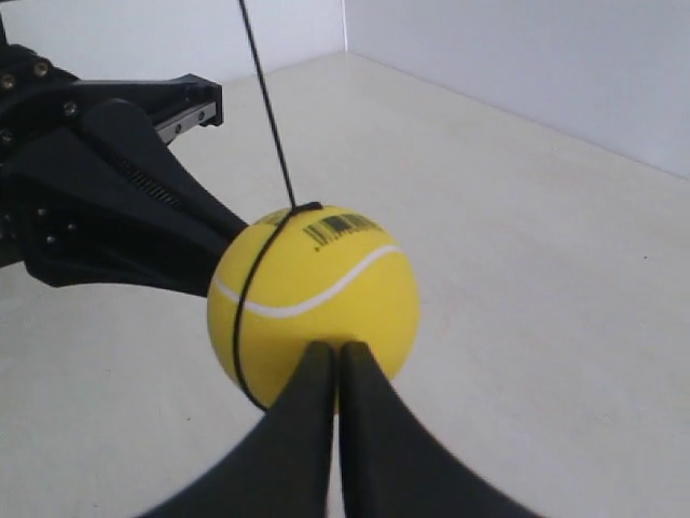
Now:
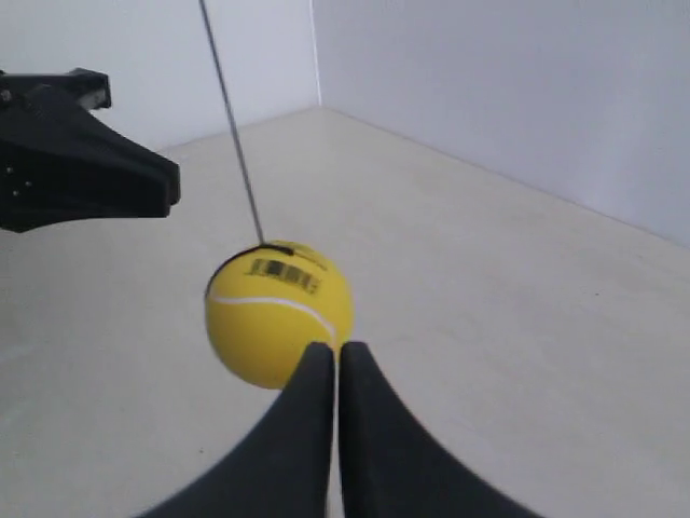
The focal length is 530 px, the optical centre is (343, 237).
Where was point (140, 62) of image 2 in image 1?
out of view
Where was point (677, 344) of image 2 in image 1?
out of view
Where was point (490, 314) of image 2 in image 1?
[520, 279]
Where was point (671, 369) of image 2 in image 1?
out of view
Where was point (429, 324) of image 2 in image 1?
[451, 288]
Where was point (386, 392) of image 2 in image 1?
on the gripper
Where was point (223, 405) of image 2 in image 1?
[217, 369]
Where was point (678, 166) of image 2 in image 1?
out of view
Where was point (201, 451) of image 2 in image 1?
[188, 419]
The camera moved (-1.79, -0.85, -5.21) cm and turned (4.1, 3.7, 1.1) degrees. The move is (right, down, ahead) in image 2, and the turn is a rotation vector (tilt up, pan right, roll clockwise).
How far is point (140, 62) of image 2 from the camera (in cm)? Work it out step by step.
In image 1: out of view, so can't triangulate
Depth ~ 77.6 cm
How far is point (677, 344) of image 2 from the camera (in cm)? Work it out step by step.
In image 1: out of view, so can't triangulate
Depth ~ 44.8 cm
